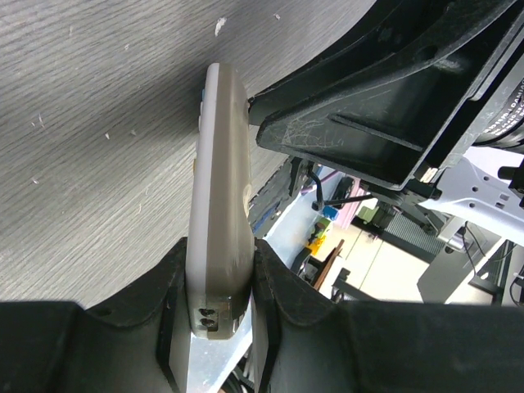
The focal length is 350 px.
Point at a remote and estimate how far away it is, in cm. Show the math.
Location: (222, 164)
Endpoints: (191, 199), (247, 204)
Apparent size = sqrt((247 - 191)**2 + (204 - 199)**2) = 56 px
Physical size ~ 1.9 cm
Depth = focal length * physical size / apparent size = 350 * 1.9 / 56 = 11.9 cm
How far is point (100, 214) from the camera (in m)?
0.168
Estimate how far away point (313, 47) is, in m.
0.309
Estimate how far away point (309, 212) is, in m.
0.681
